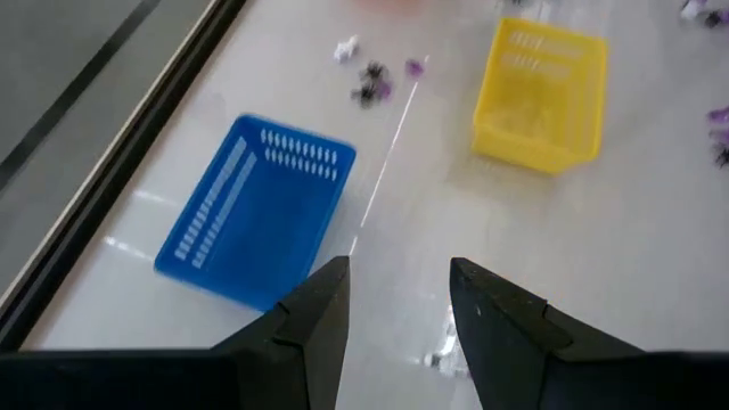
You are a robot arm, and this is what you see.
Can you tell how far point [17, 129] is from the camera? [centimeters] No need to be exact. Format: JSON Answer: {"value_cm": 137}
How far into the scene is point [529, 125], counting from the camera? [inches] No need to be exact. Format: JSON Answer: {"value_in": 16}
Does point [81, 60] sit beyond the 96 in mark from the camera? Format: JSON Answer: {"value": false}
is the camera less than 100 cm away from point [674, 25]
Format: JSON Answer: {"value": true}
